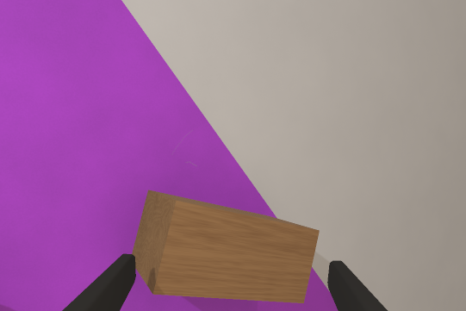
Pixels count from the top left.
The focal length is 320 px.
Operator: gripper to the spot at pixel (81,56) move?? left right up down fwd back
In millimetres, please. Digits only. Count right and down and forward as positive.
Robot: [-82, -97, 56]
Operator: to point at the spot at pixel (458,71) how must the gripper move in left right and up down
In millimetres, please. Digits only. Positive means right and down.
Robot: [241, -105]
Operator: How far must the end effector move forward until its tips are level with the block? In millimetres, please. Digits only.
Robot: 19
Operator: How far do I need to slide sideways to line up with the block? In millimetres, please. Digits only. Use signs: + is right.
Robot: -6
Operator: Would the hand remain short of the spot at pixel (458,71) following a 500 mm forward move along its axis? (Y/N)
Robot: N
